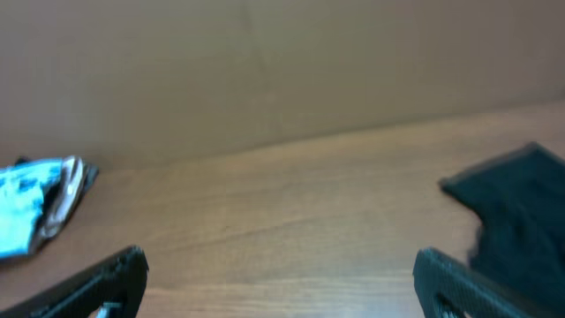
Operator: Please report the distance between the lens and the point at (252, 241). Answer in a sentence.
Robot: The depth of the point at (252, 241) is 52.2 cm.
Operator: the point at (408, 209) vs the point at (357, 48), which is further away
Answer in a sentence.
Robot: Looking at the point at (408, 209) and the point at (357, 48), the one further back is the point at (357, 48).
Operator: Camera-to-point at (76, 113) range? Answer in a sentence.
Robot: The camera sees the point at (76, 113) at a depth of 71.1 cm.
